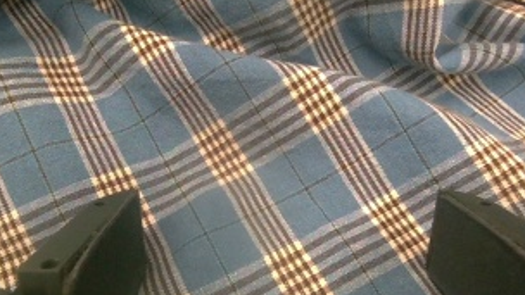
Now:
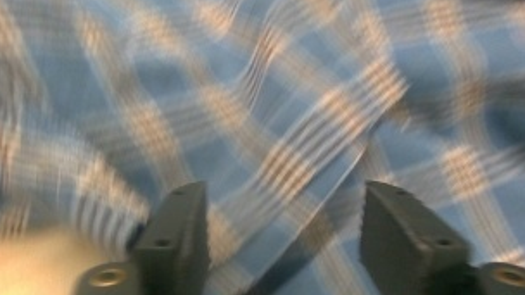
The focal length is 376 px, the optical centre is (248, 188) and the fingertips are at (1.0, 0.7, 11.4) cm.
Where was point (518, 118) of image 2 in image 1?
[380, 21]
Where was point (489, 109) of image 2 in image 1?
[341, 15]
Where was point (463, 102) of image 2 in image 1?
[306, 10]
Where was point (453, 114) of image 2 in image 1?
[296, 27]
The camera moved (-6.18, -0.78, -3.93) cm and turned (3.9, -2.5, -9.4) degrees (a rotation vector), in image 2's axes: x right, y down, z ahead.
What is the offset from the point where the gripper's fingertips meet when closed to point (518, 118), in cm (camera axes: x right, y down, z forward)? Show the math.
Same point in image 1: (380, 21)
Lens distortion: small
Without the rotation = (380, 21) rotated by (-3.9, 2.5, 9.4) degrees = (418, 73)
Parallax in x = 418 - 518 = -100 px
Pixels from centre = 418 - 248 = 170 px
Depth = (focal length · move right - pixels from centre · move ahead) / parallax = (376 · (-6.18) - 170 · (-3.93)) / (-100) = (-2323.68 - (-668.1)) / (-100) = -1655.58 / (-100) = 16.6 cm
Right of the camera ≈ 12.1 cm
Down from the camera ≈ -3.1 cm
Offset = (right, down, depth) - fingertips = (12.1, -3.1, 16.6) - (1.0, 0.7, 11.4) = (11.1, -3.8, 5.2) cm
Between the fingers? no
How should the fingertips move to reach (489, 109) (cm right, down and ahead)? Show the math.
Same point in image 1: (341, 15)
Lens distortion: small
Without the rotation = (341, 15) rotated by (-3.9, 2.5, 9.4) degrees = (380, 61)
Parallax in x = 380 - 489 = -109 px
Pixels from centre = 380 - 248 = 132 px
Depth = (focal length · move right - pixels from centre · move ahead) / parallax = (376 · (-6.18) - 132 · (-3.93)) / (-109) = (-2323.68 - (-518.76)) / (-109) = -1804.92 / (-109) = 16.6 cm
Right of the camera = (x - centre x) · depth / focal length = (489 - 248) · 16.6 / 376 = 10.6 cm
Down from the camera = (y - centre y) · depth / focal length = (109 - 188) · 16.6 / 376 = -3.5 cm
Offset = (right, down, depth) - fingertips = (10.6, -3.5, 16.6) - (1.0, 0.7, 11.4) = (9.6, -4.2, 5.2) cm
Between the fingers? no
